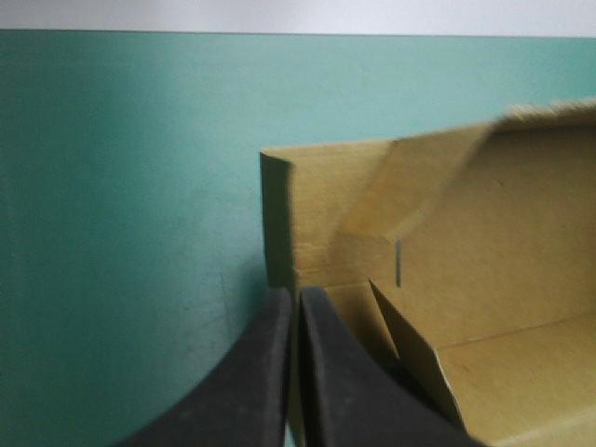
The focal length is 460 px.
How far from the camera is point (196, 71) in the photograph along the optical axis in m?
0.47

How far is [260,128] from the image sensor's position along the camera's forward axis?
0.45 meters

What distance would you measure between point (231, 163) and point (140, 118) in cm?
9.4

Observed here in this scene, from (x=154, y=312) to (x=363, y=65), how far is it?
0.34 metres

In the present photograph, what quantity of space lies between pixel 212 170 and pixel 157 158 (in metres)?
0.05

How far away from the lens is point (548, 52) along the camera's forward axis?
58.4cm

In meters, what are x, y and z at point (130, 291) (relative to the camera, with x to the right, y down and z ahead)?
(-0.124, 0.069, 0.352)

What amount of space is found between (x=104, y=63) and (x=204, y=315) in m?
0.27

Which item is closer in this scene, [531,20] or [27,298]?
[27,298]

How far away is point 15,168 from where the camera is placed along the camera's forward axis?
15.03 inches

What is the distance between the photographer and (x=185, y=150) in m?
0.42

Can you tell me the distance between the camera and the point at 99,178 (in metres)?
0.39

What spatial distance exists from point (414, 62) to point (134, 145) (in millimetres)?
325

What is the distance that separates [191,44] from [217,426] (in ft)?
1.55

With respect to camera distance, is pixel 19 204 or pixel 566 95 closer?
pixel 19 204

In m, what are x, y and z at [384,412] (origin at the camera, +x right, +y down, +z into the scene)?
(0.013, 0.030, 0.066)

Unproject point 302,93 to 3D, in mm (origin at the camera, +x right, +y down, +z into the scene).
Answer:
(8, -112, 478)

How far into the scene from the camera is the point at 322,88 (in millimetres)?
486

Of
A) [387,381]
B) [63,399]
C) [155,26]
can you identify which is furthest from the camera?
[155,26]

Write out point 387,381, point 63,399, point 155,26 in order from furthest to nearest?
point 155,26, point 63,399, point 387,381

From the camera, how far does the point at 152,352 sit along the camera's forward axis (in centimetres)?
33.5

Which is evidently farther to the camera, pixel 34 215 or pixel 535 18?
pixel 535 18

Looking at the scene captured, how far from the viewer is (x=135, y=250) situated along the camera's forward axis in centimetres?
36.7
